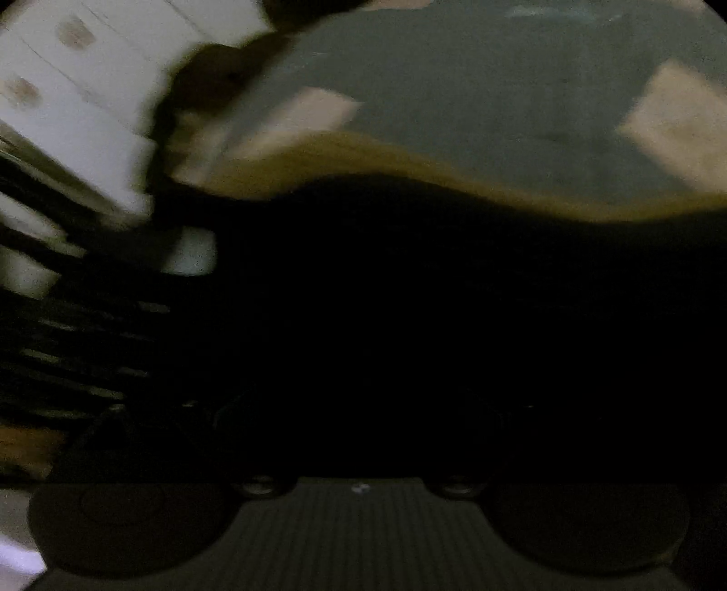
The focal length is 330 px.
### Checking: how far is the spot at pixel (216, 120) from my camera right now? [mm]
752 mm

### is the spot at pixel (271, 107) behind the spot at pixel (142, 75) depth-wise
no

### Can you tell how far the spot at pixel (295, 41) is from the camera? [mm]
749 mm

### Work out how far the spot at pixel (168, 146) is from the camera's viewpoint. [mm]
853 mm

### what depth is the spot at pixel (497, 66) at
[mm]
284 mm

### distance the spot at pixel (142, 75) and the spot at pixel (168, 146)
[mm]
1082 mm

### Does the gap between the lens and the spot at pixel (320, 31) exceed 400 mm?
yes

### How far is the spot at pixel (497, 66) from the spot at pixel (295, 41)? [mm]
761 mm

